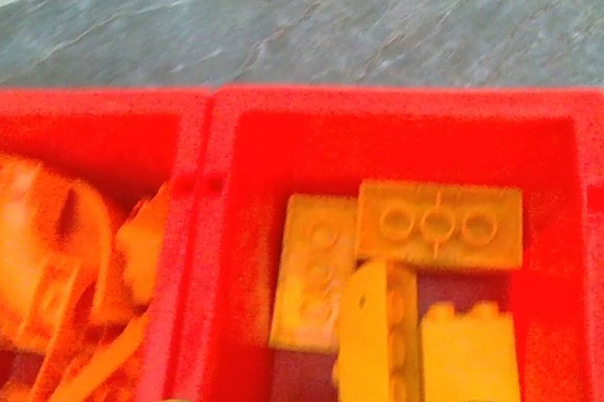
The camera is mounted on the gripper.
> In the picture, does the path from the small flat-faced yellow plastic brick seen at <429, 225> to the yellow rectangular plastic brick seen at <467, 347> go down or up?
down
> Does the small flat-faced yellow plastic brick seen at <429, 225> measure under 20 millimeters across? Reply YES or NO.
NO.
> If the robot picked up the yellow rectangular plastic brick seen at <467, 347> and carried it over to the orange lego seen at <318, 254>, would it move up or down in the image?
up
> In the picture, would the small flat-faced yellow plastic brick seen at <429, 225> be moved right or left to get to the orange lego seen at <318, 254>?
left
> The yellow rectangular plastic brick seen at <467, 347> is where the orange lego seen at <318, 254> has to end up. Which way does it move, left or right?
right
